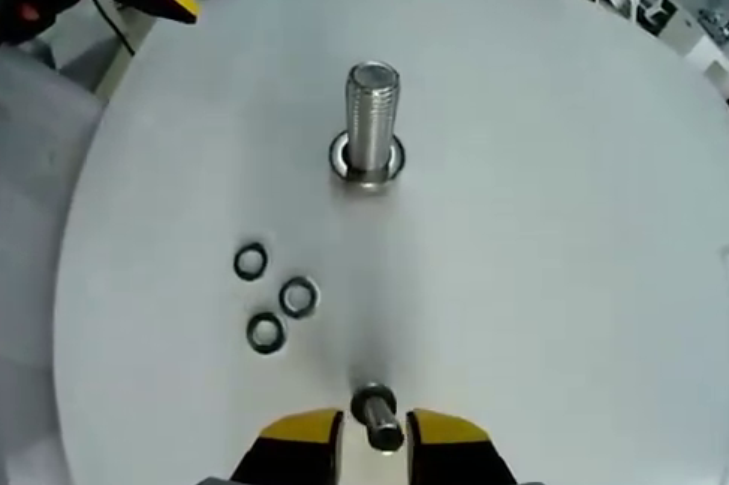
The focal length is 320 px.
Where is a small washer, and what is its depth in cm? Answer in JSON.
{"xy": [294, 307], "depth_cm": 14.1}
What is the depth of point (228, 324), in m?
0.139
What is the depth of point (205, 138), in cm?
16.7
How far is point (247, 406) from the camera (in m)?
0.129
